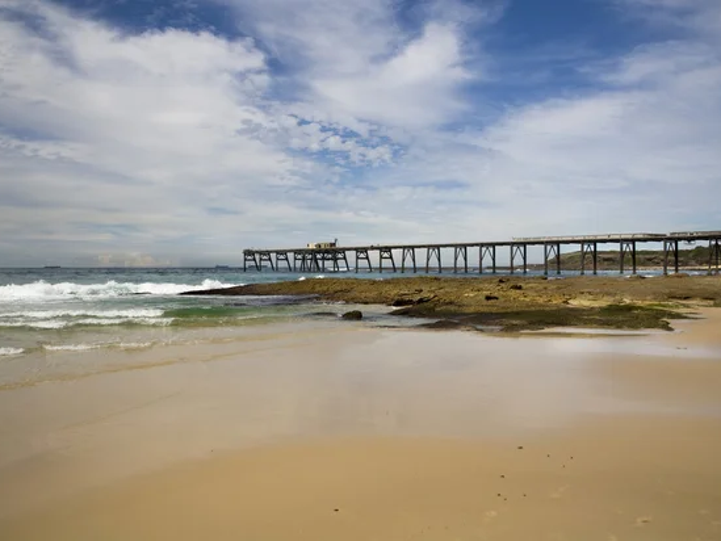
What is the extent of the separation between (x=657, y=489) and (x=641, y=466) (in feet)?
1.51

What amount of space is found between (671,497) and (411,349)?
7.44 meters

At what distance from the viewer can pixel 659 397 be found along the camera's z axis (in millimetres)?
6838

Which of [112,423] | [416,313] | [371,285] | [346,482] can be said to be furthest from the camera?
[371,285]

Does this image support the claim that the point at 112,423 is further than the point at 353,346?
No

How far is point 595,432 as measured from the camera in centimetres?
537

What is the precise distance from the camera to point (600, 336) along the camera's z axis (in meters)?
12.8

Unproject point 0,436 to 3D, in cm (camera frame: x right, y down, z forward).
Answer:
(-399, 184, 580)

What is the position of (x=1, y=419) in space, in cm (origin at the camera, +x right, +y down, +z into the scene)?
(-441, 183, 642)

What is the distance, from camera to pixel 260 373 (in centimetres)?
906

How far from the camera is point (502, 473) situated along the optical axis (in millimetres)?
4369

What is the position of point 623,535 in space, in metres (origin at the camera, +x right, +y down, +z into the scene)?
(1.68, 1.70, 3.34)

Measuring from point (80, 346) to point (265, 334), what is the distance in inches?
188

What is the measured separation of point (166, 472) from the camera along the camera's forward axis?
15.2ft

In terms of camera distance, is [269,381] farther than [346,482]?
Yes

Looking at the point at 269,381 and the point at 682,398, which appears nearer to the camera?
the point at 682,398

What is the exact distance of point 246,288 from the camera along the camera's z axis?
42.0 meters

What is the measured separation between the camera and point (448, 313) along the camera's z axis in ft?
64.5

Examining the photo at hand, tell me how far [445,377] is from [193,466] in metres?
4.55

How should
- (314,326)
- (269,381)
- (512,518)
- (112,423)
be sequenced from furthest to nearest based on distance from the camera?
(314,326), (269,381), (112,423), (512,518)

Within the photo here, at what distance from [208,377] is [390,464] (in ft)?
16.4

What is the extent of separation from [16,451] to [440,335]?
33.0 feet

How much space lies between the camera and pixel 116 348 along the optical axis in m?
12.1
